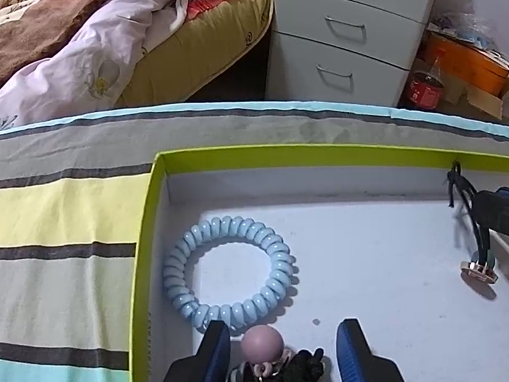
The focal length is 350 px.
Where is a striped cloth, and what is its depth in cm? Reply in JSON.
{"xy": [11, 316], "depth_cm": 12.2}
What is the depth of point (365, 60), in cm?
80.0
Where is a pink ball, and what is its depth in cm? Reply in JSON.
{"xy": [262, 344], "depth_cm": 11.1}
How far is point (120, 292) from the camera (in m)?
0.138
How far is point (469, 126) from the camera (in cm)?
24.7
